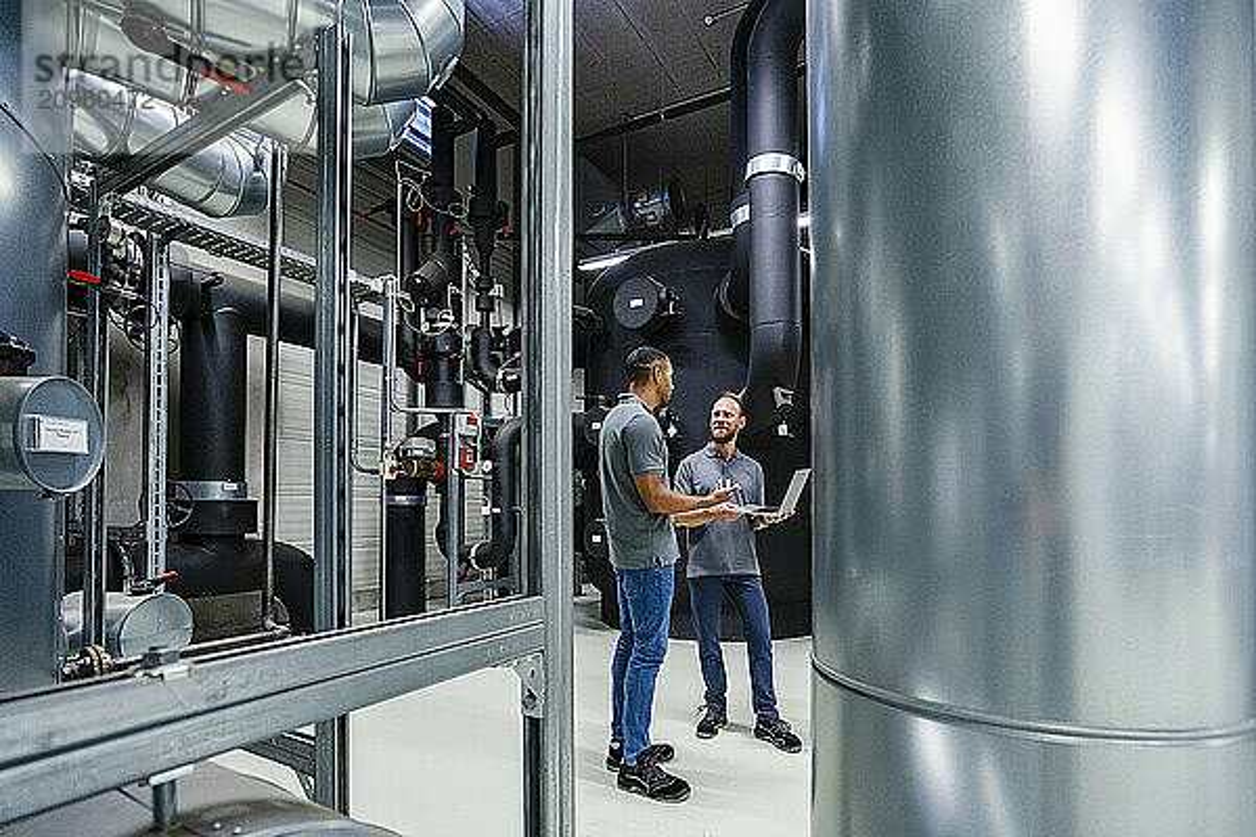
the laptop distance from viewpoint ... 4.73 m
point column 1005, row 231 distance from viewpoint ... 2.53 m
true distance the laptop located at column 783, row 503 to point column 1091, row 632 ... 2.30 m
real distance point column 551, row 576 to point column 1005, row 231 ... 1.56 m
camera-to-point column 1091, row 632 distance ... 2.48 m
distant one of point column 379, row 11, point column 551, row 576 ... point column 379, row 11
